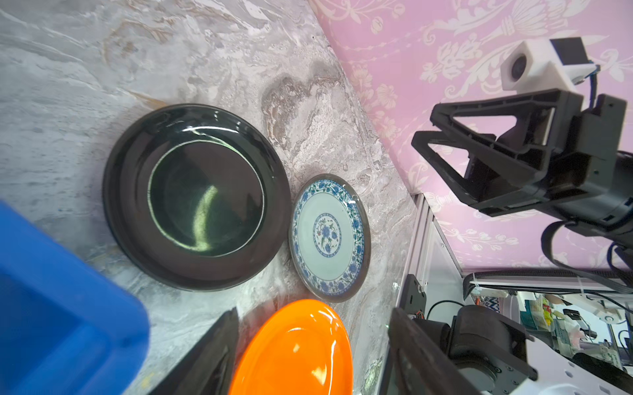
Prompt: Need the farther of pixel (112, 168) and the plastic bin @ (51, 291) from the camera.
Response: pixel (112, 168)

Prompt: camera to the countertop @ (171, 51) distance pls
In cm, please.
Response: 20.7 cm

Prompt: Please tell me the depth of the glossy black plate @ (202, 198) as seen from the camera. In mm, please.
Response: 196 mm

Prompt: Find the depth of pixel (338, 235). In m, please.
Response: 0.312 m

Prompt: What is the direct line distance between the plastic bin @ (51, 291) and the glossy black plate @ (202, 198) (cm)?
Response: 13.0 cm

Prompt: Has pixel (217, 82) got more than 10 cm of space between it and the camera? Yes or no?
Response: yes

